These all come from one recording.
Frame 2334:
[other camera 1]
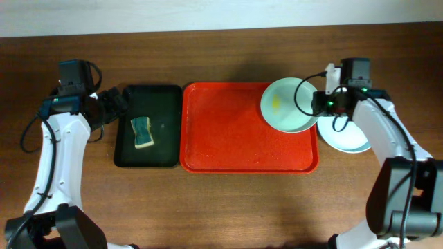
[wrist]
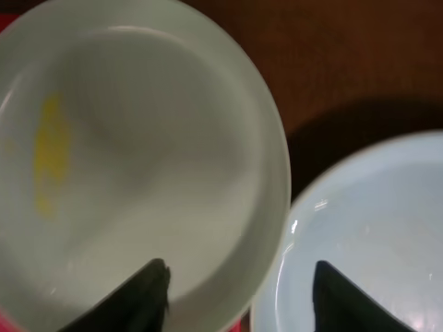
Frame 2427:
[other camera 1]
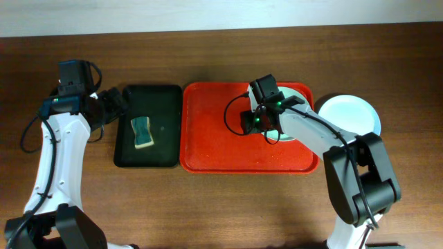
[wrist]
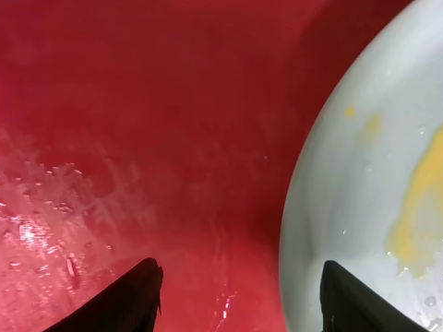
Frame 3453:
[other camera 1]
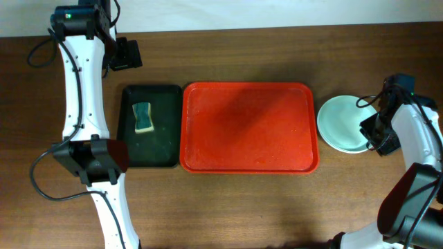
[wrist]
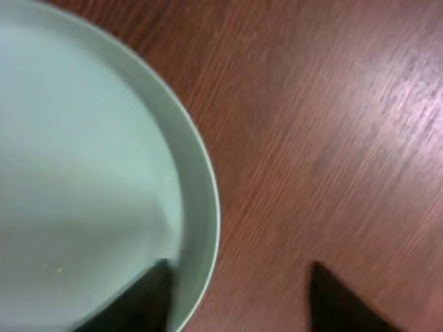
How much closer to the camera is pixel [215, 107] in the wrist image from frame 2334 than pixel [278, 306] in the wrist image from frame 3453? 2.7 centimeters.
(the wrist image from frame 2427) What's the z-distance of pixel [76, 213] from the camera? 13.0 centimeters.
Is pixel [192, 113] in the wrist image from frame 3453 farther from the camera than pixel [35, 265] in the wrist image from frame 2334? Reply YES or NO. NO.
